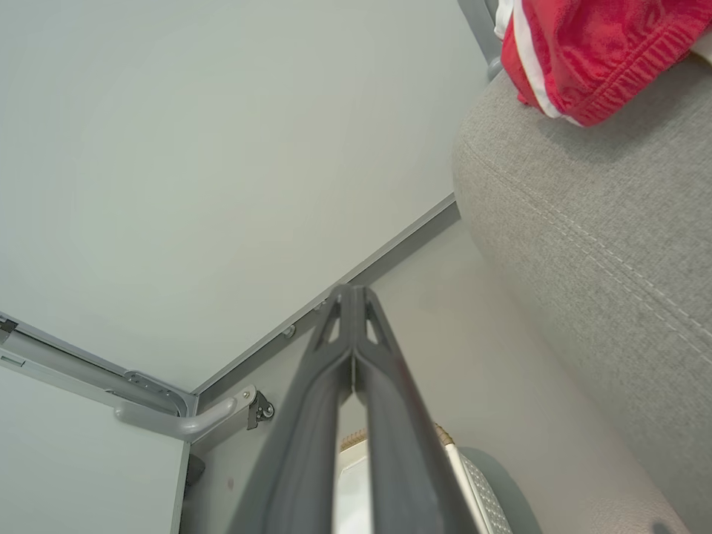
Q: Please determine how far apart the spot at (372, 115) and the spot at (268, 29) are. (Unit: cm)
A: 19.9 cm
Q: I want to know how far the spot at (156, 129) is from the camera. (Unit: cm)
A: 53.9 cm
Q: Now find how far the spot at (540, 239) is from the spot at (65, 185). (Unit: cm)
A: 67.4 cm
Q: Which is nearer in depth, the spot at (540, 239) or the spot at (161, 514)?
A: the spot at (540, 239)
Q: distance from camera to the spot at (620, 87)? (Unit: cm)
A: 17.6 cm
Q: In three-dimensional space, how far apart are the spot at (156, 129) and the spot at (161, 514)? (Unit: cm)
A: 68.8 cm
